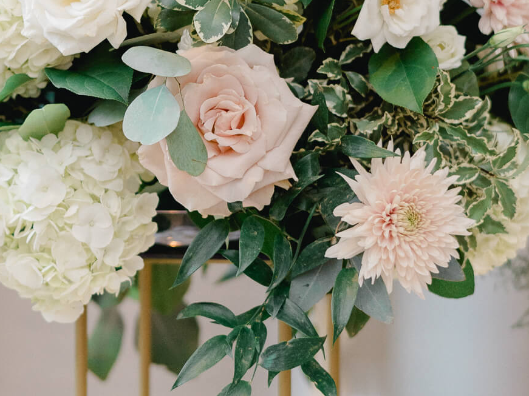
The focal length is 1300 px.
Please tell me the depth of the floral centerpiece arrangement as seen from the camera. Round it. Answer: 0.83 m.
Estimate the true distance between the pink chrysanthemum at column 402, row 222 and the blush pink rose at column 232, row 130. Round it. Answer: 0.12 m.
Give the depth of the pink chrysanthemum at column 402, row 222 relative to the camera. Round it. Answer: 0.78 m.
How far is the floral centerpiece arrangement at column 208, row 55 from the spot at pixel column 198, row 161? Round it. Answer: 0.07 m.
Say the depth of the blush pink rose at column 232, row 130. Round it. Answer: 0.80 m.
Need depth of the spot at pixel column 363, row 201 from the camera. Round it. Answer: 0.81 m.
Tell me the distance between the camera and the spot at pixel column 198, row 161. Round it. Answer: 0.80 m.
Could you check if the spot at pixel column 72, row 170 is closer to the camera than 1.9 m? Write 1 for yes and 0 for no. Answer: 1
